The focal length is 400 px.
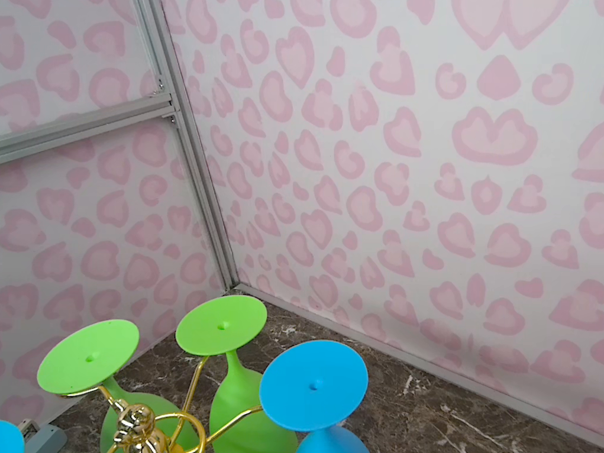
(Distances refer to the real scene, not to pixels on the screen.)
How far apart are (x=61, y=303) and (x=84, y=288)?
4.1cm

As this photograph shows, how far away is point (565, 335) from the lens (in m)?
0.48

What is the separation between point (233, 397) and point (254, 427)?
1.27 inches

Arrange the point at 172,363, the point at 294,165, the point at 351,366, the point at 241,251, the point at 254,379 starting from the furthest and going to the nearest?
the point at 241,251
the point at 172,363
the point at 294,165
the point at 254,379
the point at 351,366

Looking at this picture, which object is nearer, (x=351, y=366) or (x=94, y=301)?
(x=351, y=366)

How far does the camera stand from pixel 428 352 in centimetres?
66.5

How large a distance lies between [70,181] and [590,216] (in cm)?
78.6

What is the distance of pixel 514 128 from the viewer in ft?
1.46

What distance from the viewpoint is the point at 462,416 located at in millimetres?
549

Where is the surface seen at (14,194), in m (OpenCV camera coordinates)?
(-0.434, -0.039, 0.692)

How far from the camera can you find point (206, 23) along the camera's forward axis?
0.72 meters

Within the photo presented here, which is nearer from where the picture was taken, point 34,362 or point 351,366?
point 351,366

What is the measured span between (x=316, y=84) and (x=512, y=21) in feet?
0.93

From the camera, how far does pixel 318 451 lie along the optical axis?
0.953ft

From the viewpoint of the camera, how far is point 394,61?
0.52 m

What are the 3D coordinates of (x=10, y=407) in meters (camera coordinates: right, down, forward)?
(-0.487, 0.293, 0.726)

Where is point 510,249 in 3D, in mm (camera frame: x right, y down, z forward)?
(281, 30, 497)

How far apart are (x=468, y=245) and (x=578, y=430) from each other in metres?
0.29

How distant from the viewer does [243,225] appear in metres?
0.89

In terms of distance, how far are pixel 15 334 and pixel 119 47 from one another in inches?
18.97

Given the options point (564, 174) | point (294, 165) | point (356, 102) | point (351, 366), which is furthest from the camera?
point (294, 165)

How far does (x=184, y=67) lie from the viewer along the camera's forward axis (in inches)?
31.57

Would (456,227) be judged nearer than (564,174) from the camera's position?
No
